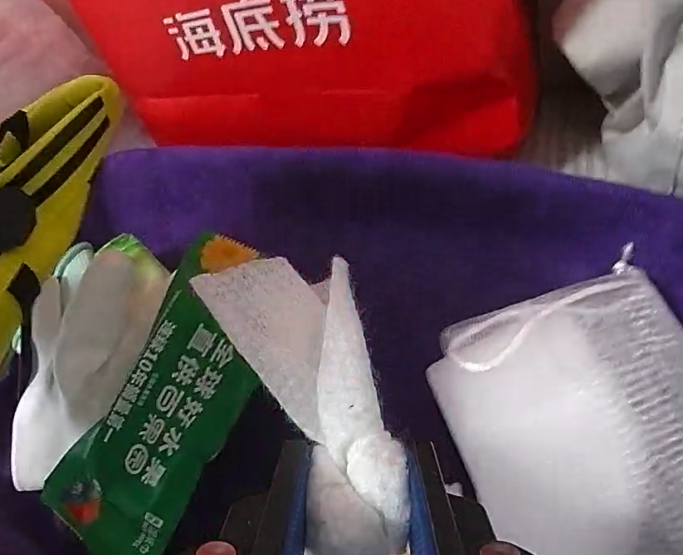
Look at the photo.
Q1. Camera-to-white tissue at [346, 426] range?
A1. I'd estimate 12.8 centimeters.

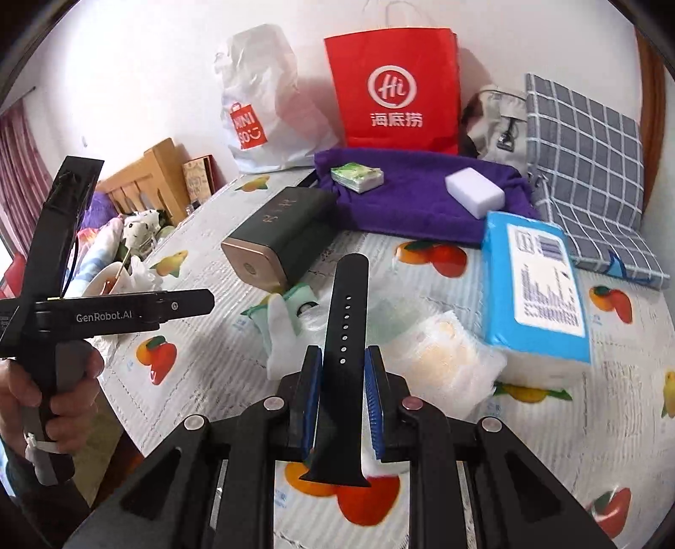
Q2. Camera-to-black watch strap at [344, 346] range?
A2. I'd estimate 12.1 centimeters.

